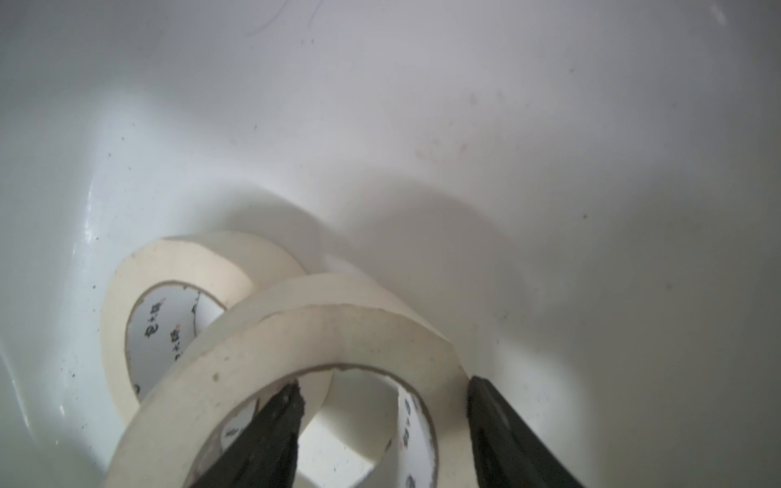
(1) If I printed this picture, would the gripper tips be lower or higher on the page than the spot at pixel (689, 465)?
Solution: higher
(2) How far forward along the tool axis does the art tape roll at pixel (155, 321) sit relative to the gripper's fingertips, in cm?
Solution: 4.7 cm
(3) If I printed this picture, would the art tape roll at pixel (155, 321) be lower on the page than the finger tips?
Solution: no
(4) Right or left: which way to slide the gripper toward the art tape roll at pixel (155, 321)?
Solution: left
